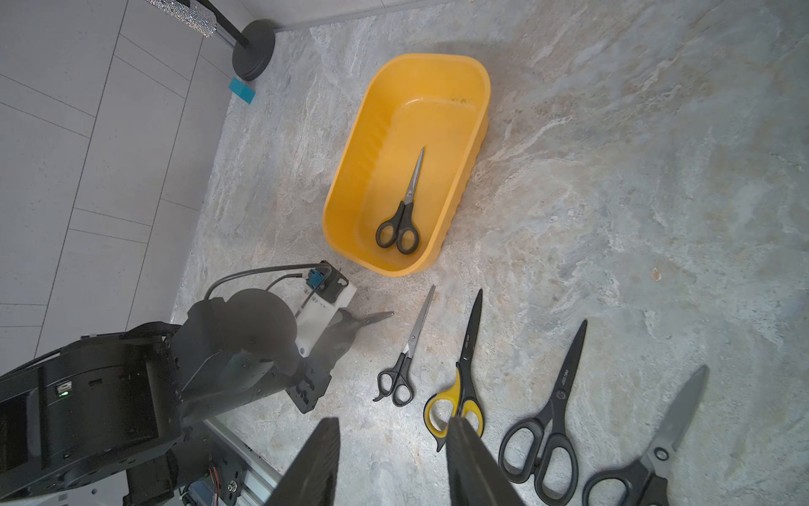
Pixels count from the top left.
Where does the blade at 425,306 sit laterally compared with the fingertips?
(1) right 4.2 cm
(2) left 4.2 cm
(1) right 4.2 cm
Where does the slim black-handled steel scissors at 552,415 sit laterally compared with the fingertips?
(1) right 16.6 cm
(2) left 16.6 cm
(1) right 16.6 cm
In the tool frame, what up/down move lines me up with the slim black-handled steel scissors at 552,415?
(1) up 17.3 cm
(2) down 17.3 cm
(2) down 17.3 cm
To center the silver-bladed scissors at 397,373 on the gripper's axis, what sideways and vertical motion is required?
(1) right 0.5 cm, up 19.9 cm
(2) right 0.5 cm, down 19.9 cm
(2) right 0.5 cm, down 19.9 cm
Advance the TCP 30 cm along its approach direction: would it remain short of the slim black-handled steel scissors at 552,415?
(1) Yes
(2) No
(2) No
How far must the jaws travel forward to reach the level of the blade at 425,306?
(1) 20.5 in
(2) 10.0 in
(2) 10.0 in
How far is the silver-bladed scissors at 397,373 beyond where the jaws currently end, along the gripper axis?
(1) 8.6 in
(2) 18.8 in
(1) 8.6 in
